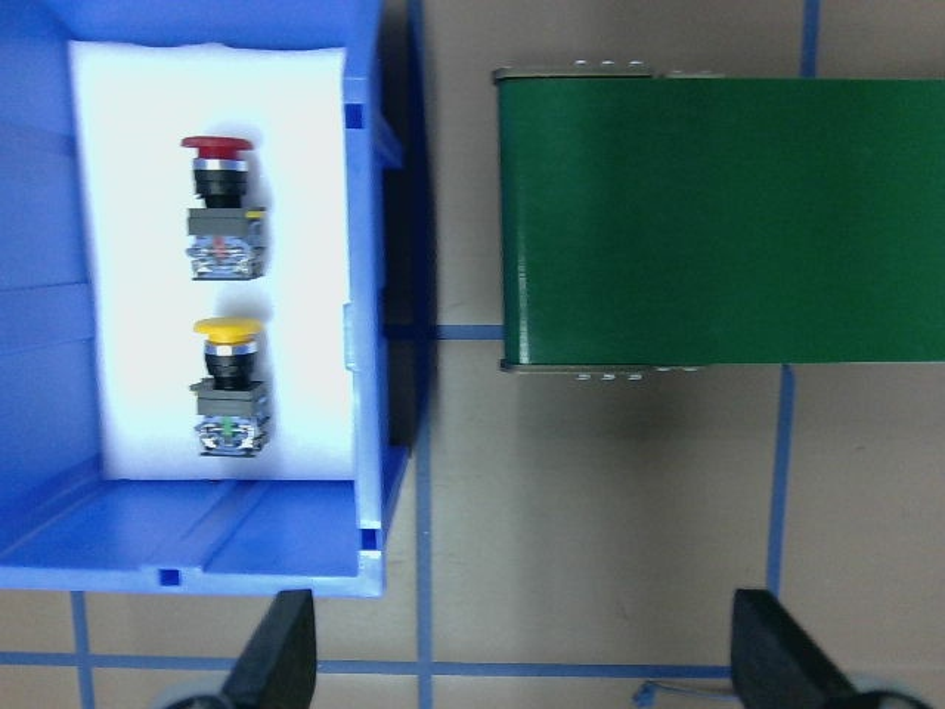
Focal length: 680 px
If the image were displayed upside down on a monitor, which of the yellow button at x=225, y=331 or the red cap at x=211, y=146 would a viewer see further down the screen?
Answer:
the red cap
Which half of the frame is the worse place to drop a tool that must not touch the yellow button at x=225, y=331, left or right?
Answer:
left
